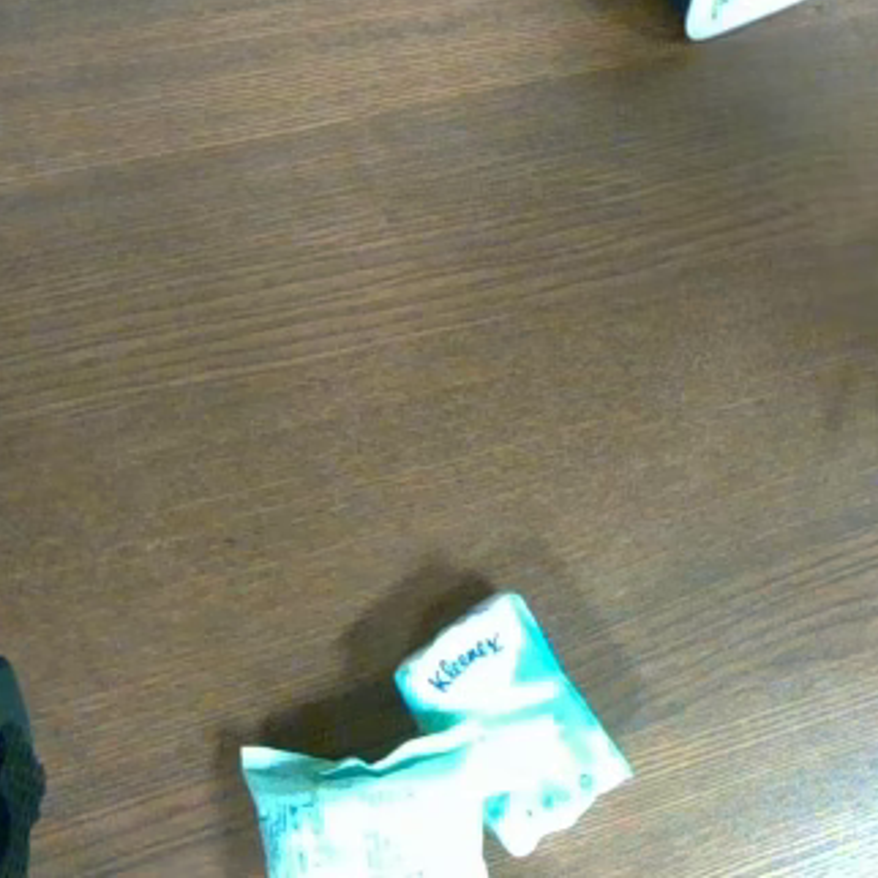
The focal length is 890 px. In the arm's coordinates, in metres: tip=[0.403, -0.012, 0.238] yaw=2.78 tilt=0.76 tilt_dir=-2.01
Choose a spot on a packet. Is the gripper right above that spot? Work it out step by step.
Packet: at (481, 677)
Spot straight below the gripper: (416, 673)
Error right in the image ≈ 0.022 m
Error up in the image ≈ -0.001 m
Image right, in the arm's axes = (cos(yaw), sin(yaw)) = (cos(2.78), sin(2.78)) = (-0.935, 0.354)
Image up, in the arm's axes = (-sin(yaw), cos(yaw)) = (-0.354, -0.935)
Move = error right * image right + error up * image up = 0.022 * (-0.935, 0.354) + (-0.001) * (-0.354, -0.935) = (-0.020, 0.009) m
Target = tip + move = (0.403, -0.012) + (-0.020, 0.009) = (0.383, -0.003) m
Length of the move = sqrt((-0.020)^2 + 0.009^2) = 0.022 m
Lined up (within 0.02 m)? 0.022 >= 0.02, so no
